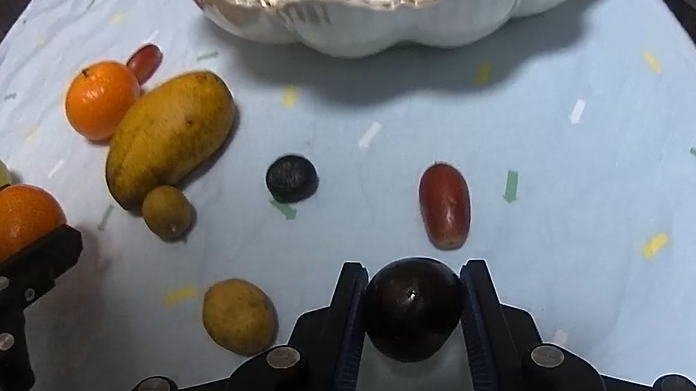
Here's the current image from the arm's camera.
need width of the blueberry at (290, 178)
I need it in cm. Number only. 2.1
